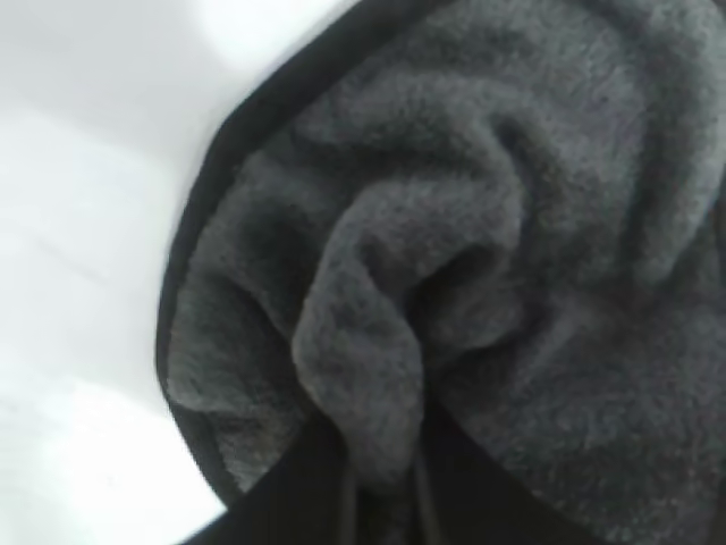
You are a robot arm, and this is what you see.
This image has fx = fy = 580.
What's the range from the camera to the point at x=256, y=82?
[A] 0.252 meters
[B] 0.123 meters
[C] 0.176 meters
[B]
How far back from the lens is the point at x=175, y=328?
[A] 0.089 meters
[B] 0.196 meters
[C] 0.132 meters
[C]
Could you tell me how far apart the point at x=175, y=328 and the point at x=168, y=505 really are?
[A] 0.142 meters
[B] 0.080 meters
[C] 0.045 meters
[C]
distance from camera to the point at x=166, y=261?
[A] 0.132 meters
[B] 0.086 meters
[A]
How far into the scene is the point at x=168, y=505, counting from the camera?
[A] 0.142 meters
[B] 0.073 meters
[A]
Give the depth of the point at x=123, y=377 relative to the camera.
[A] 0.228 meters
[B] 0.137 meters
[B]
